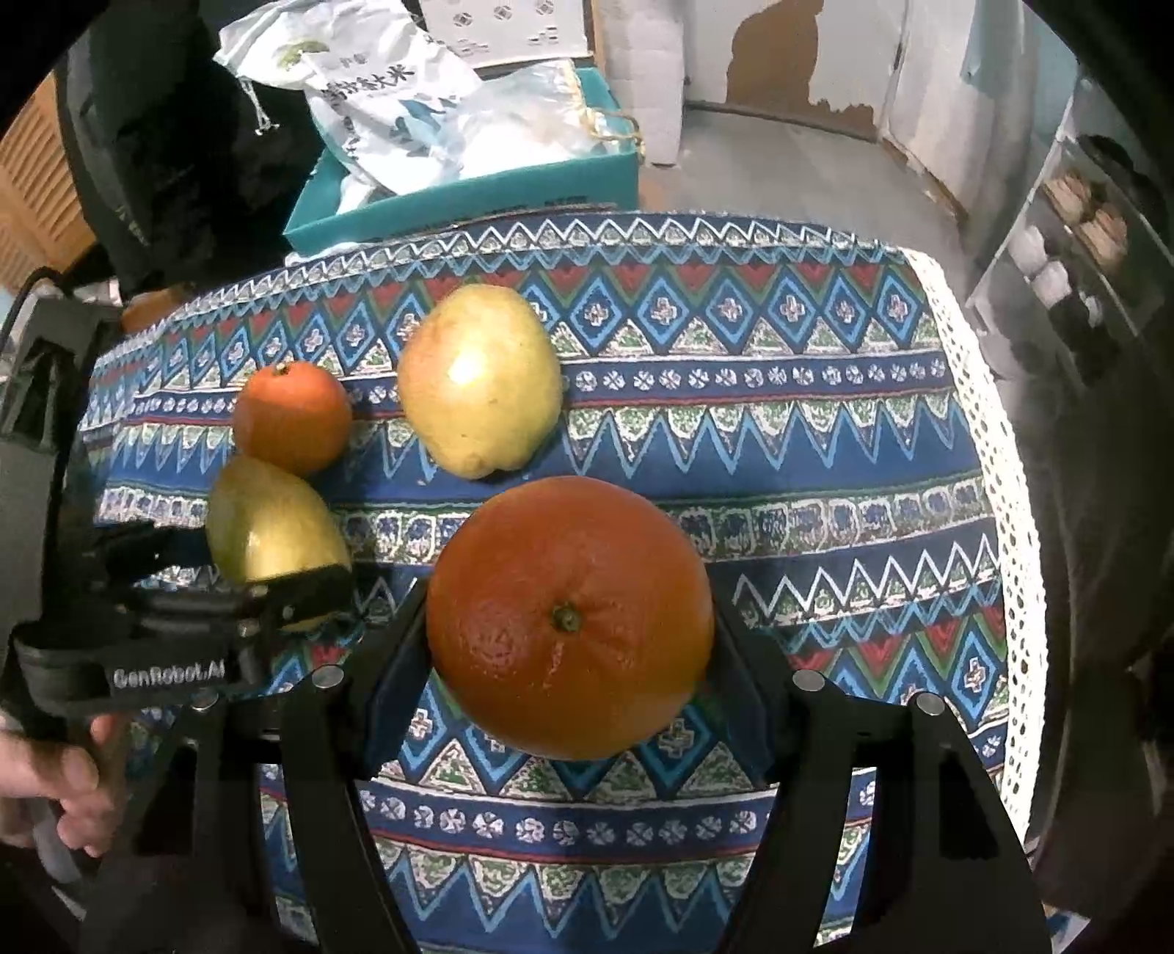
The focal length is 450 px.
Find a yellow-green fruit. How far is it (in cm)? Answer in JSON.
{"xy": [478, 365], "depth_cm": 16.5}
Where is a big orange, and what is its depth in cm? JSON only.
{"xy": [569, 597], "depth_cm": 7.8}
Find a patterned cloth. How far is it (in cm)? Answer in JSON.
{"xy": [760, 376], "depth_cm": 21.2}
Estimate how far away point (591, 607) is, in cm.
7.8
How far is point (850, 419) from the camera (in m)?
0.194
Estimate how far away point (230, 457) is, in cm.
22.7
